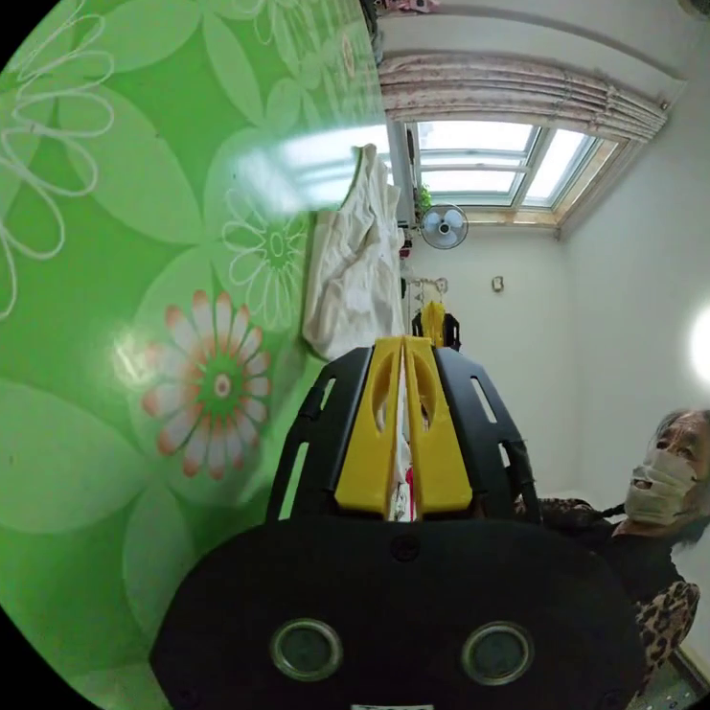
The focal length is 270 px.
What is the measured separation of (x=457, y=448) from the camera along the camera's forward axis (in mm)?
71

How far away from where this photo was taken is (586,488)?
2.016m

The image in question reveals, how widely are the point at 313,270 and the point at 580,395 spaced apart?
320.5 centimetres

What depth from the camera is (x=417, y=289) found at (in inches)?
101.83

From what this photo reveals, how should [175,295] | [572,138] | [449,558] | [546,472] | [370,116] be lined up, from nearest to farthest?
[449,558] < [175,295] < [370,116] < [572,138] < [546,472]

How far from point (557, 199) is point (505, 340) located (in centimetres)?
171.7

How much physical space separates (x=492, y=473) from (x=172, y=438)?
0.089 meters

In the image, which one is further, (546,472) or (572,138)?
(546,472)

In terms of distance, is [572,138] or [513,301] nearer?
[572,138]

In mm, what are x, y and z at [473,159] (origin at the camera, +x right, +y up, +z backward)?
(1000, 1740, -1857)

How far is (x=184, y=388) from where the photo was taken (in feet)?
0.238

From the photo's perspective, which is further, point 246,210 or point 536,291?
point 536,291

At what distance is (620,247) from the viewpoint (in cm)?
143.4

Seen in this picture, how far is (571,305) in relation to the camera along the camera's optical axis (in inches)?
89.96

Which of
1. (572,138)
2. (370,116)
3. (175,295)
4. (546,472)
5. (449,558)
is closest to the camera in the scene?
(449,558)

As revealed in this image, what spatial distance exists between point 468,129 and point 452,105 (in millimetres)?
701

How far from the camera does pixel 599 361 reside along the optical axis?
191.8 centimetres

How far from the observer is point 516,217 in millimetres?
2335

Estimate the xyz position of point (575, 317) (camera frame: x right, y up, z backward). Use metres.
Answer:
(2.353, 0.388, -2.268)

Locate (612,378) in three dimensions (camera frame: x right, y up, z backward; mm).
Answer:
(2310, -252, -1724)

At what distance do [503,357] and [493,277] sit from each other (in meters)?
0.857

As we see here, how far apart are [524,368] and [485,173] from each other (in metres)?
1.982

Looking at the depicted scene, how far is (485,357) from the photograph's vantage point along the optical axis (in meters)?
2.492
